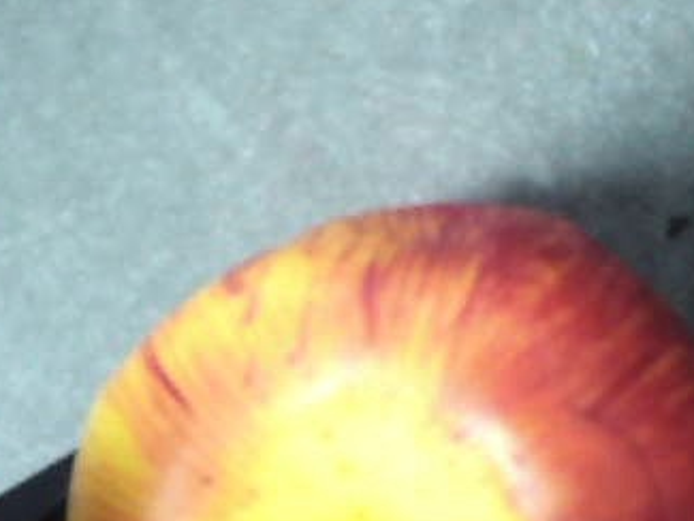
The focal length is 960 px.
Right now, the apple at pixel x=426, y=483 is 4.6 centimetres from the gripper tips.
